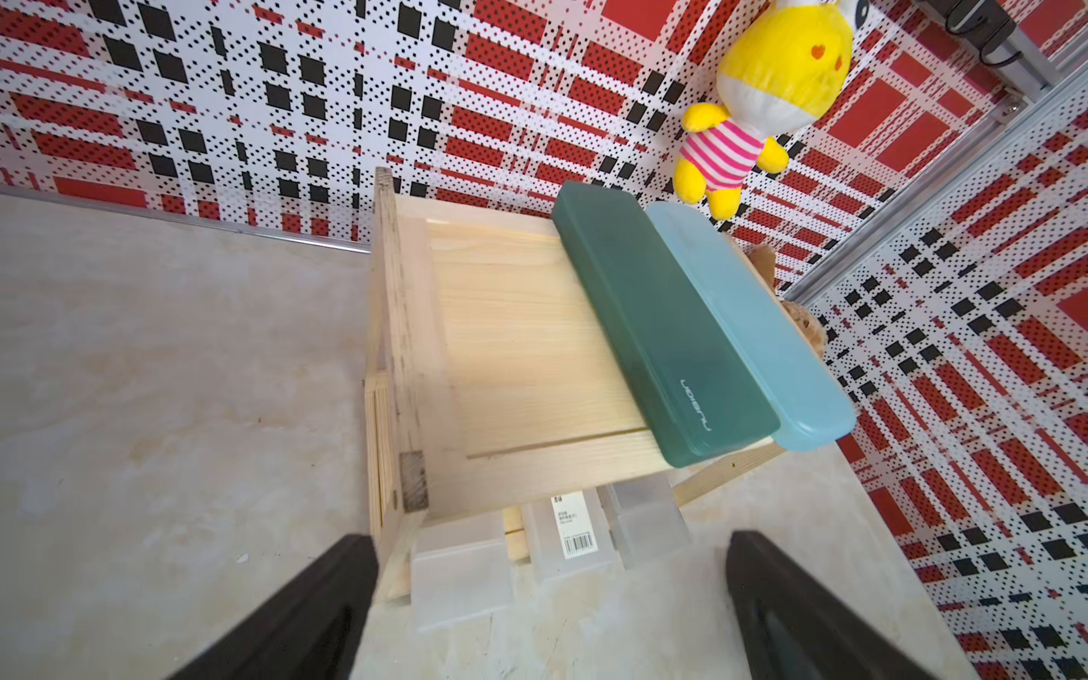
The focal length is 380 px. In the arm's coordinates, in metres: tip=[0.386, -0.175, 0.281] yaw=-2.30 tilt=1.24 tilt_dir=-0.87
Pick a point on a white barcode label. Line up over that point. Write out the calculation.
White barcode label: at (568, 506)
Going straight down, the gripper lands at: (407, 656)
Error right in the picture: about 0.109 m
Error up in the picture: about 0.099 m
Picture right, in the arm's axes = (cos(yaw), sin(yaw)) = (cos(-2.30), sin(-2.30)) = (-0.666, -0.746)
Picture up, in the arm's axes = (-sin(yaw), cos(yaw)) = (0.746, -0.666)
Move = error right * picture right + error up * picture up = 0.109 * (-0.666, -0.746) + 0.099 * (0.746, -0.666) = (0.001, -0.147) m
Target = tip + move = (0.386, -0.175) + (0.001, -0.147) = (0.387, -0.322) m
Length of the move = sqrt(0.001^2 + (-0.147)^2) = 0.147 m
Lined up before moving (within 0.02 m)? 0.147 >= 0.02, so no
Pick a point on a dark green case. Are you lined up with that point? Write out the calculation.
Dark green case: at (708, 412)
Going straight down, the gripper lands at: (407, 656)
Error right in the picture: about 0.102 m
Error up in the picture: about 0.080 m
Picture right, in the arm's axes = (cos(yaw), sin(yaw)) = (cos(-2.30), sin(-2.30)) = (-0.666, -0.746)
Picture up, in the arm's axes = (-sin(yaw), cos(yaw)) = (0.746, -0.666)
Move = error right * picture right + error up * picture up = 0.102 * (-0.666, -0.746) + 0.080 * (0.746, -0.666) = (-0.008, -0.129) m
Target = tip + move = (0.386, -0.175) + (-0.008, -0.129) = (0.378, -0.304) m
Length of the move = sqrt((-0.008)^2 + (-0.129)^2) = 0.129 m
Lined up (within 0.02 m)? 0.129 >= 0.02, so no
